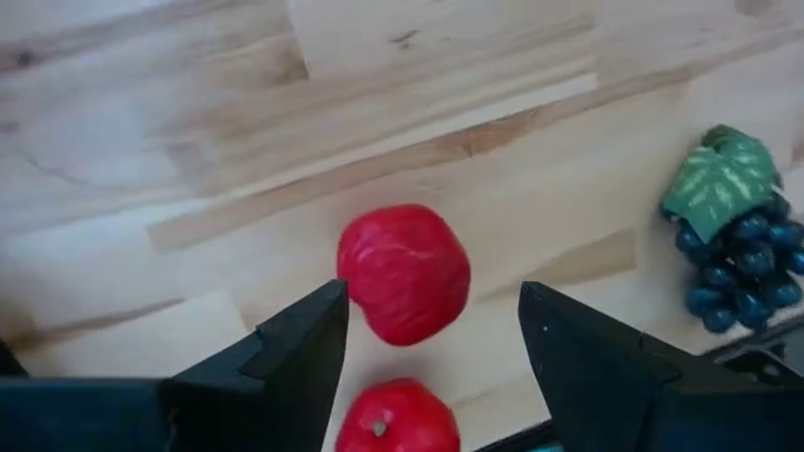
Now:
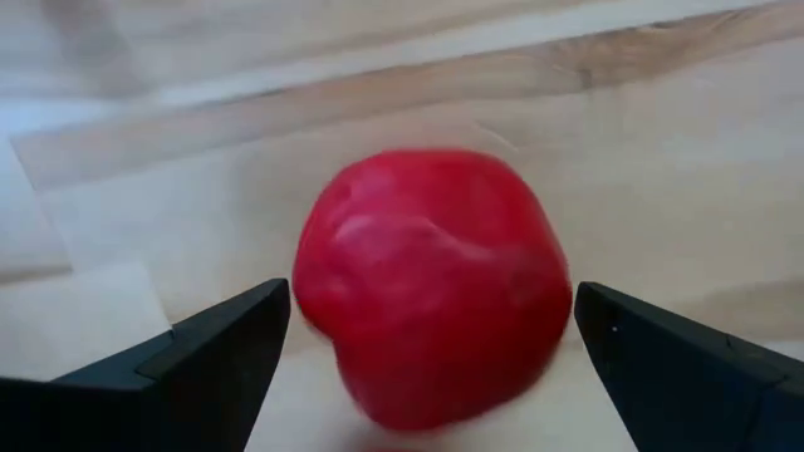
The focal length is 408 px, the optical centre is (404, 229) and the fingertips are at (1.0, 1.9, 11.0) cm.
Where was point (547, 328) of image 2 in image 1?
[461, 285]
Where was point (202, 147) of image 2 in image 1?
[260, 216]
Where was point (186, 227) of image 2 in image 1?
[252, 263]
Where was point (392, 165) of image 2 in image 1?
[378, 219]
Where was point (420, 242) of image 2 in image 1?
[398, 254]
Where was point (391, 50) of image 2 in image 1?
[361, 150]
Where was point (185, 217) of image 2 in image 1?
[251, 258]
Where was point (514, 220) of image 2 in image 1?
[438, 236]
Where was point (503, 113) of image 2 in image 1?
[426, 174]
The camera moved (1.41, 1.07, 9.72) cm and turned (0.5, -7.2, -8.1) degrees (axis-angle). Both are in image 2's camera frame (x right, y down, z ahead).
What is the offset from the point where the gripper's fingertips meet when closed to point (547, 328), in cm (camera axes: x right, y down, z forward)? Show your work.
Same point in image 1: (461, 285)
Lens distortion: small
Corrected for the turn = (461, 285) rotated by (-0.5, 7.2, 8.1) degrees = (505, 301)
Parallax in x = 505 - 547 = -42 px
Pixels from centre = 505 - 404 = 101 px
Depth = (focal length × move right - pixels from centre × move ahead) / parallax = (408 × 1.41 - 101 × 9.72) / (-42) = (575.28 - 981.72) / (-42) = -406.44 / (-42) = 9.7 cm
Right of the camera = (x - centre x) × depth / focal length = (547 - 404) × 9.7 / 408 = 3.4 cm
Down from the camera = (y - centre y) × depth / focal length = (328 - 229) × 9.7 / 408 = 2.4 cm
Offset = (right, down, depth) - fingertips = (3.4, 2.4, 9.7) - (1.0, 1.9, 11.0) = (2.4, 0.5, -1.3) cm
Would the fingertips close on that exact spot? maybe
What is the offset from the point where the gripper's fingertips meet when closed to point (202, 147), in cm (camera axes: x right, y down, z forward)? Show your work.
Same point in image 1: (260, 216)
Lens distortion: small
Corrected for the turn = (260, 216) rotated by (-0.5, 7.2, 8.1) degrees = (318, 204)
Parallax in x = 318 - 202 = 116 px
Pixels from centre = 318 - 404 = -86 px
Depth = (focal length × move right - pixels from centre × move ahead) / parallax = (408 × 1.41 - (-86) × 9.72) / 116 = (575.28 - (-835.92)) / 116 = 1411.2 / 116 = 12.2 cm
Right of the camera = (x - centre x) × depth / focal length = (202 - 404) × 12.2 / 408 = -6.0 cm
Down from the camera = (y - centre y) × depth / focal length = (147 - 229) × 12.2 / 408 = -2.5 cm
Offset = (right, down, depth) - fingertips = (-6.0, -2.5, 12.2) - (1.0, 1.9, 11.0) = (-7.0, -4.4, 1.2) cm
Would the fingertips close on that exact spot? no
